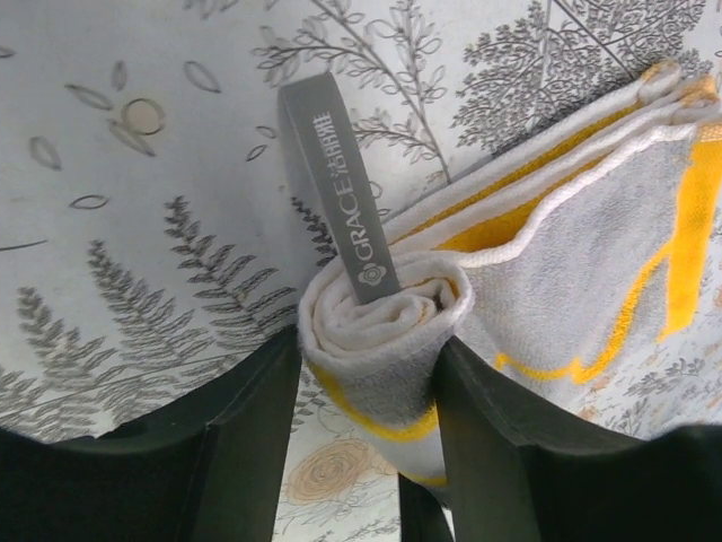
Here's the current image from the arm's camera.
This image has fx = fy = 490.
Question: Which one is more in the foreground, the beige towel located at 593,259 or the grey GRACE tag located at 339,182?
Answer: The grey GRACE tag.

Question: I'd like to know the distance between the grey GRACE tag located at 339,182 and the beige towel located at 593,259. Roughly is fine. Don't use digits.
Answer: Eleven centimetres.

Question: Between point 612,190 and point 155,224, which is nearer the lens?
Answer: Point 155,224.

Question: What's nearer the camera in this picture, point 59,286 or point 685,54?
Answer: Point 59,286.

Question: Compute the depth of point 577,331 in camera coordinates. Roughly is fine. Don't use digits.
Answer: Nineteen centimetres.

